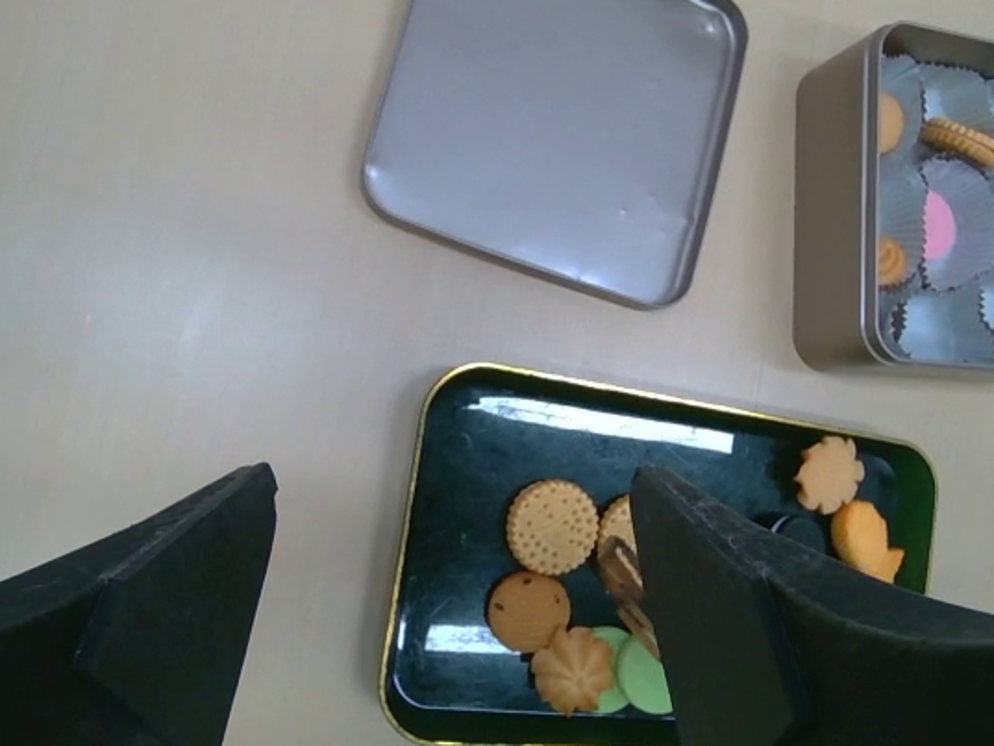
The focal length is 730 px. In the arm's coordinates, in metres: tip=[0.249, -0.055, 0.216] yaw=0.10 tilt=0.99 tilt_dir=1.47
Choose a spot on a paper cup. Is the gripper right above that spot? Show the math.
Paper cup: at (963, 237)
Going straight down, the gripper lands at: (347, 465)
Offset right in the image ≈ 0.366 m
Offset up in the image ≈ 0.132 m
Image right, in the arm's axes = (cos(yaw), sin(yaw)) = (cos(0.10), sin(0.10)) = (0.995, 0.100)
Image up, in the arm's axes = (-sin(yaw), cos(yaw)) = (-0.100, 0.995)
Move = offset right · image right + offset up · image up = 0.366 · (0.995, 0.100) + 0.132 · (-0.100, 0.995) = (0.351, 0.168) m
Goal = tip + move = (0.249, -0.055) + (0.351, 0.168) = (0.600, 0.113) m
Length of the move = √(0.351² + 0.168²) = 0.389 m
Lined up (within 0.02 m)? 0.389 ≥ 0.02, so no
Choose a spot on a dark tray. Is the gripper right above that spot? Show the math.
Dark tray: at (502, 428)
Going straight down, the gripper lands at: (347, 465)
Offset right in the image ≈ 0.078 m
Offset up in the image ≈ 0.017 m
Image right, in the arm's axes = (cos(yaw), sin(yaw)) = (cos(0.10), sin(0.10)) = (0.995, 0.100)
Image up, in the arm's axes = (-sin(yaw), cos(yaw)) = (-0.100, 0.995)
Move = offset right · image right + offset up · image up = 0.078 · (0.995, 0.100) + 0.017 · (-0.100, 0.995) = (0.076, 0.025) m
Goal = tip + move = (0.249, -0.055) + (0.076, 0.025) = (0.325, -0.030) m
Length of the move = √(0.076² + 0.025²) = 0.080 m
Lined up (within 0.02 m)? 0.080 ≥ 0.02, so no
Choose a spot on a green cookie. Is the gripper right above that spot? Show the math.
Green cookie: at (637, 669)
Going straight down, the gripper lands at: (347, 465)
Offset right in the image ≈ 0.143 m
Offset up in the image ≈ -0.105 m
Image right, in the arm's axes = (cos(yaw), sin(yaw)) = (cos(0.10), sin(0.10)) = (0.995, 0.100)
Image up, in the arm's axes = (-sin(yaw), cos(yaw)) = (-0.100, 0.995)
Move = offset right · image right + offset up · image up = 0.143 · (0.995, 0.100) + (-0.105) · (-0.100, 0.995) = (0.153, -0.090) m
Goal = tip + move = (0.249, -0.055) + (0.153, -0.090) = (0.402, -0.145) m
Length of the move = √(0.153² + (-0.090)²) = 0.178 m
Lined up (within 0.02 m)? 0.178 ≥ 0.02, so no
